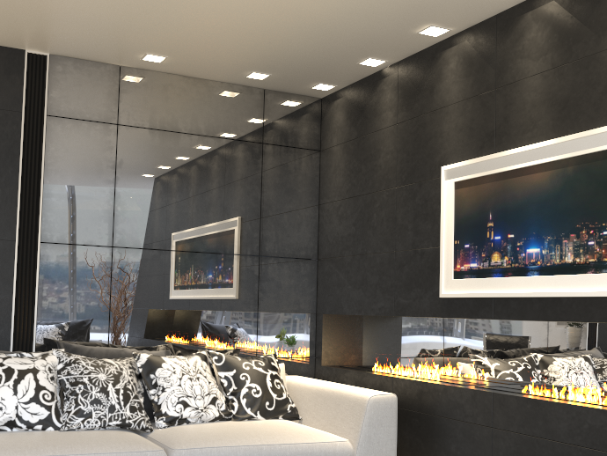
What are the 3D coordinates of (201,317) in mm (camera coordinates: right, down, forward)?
(-759, 661, 5721)

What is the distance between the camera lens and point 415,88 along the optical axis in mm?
5222

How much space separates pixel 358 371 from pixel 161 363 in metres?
1.50

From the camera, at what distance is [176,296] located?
18.5 ft

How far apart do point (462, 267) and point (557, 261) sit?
74 centimetres

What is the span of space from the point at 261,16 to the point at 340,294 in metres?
2.20

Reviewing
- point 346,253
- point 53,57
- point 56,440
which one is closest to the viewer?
point 56,440

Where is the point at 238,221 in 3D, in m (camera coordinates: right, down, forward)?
(-0.49, -0.05, 5.93)

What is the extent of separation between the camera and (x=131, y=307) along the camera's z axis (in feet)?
18.0

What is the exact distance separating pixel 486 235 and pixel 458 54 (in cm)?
116

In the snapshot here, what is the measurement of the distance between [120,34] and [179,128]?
961 mm

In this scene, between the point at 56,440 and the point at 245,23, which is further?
the point at 245,23

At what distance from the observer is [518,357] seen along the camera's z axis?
4711 millimetres

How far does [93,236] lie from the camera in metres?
5.40

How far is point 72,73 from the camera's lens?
5429mm

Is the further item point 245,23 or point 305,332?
point 305,332

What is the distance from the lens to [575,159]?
13.0 feet

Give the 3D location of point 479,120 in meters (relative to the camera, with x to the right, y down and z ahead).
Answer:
(1.02, -0.63, 4.63)

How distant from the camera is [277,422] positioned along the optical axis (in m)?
4.96

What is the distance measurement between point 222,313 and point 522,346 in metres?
2.21

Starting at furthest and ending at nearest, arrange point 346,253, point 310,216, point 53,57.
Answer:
point 310,216 → point 346,253 → point 53,57

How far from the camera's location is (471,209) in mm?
4620
